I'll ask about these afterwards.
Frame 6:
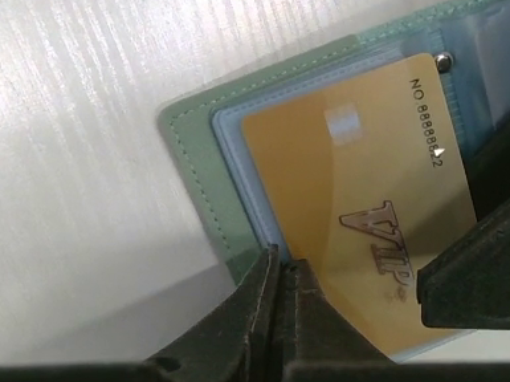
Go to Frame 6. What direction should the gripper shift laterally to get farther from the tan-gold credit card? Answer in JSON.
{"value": "left"}
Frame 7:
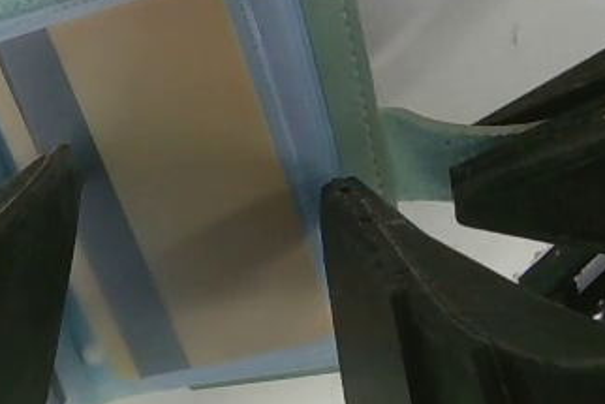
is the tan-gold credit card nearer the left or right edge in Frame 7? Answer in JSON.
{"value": "left"}
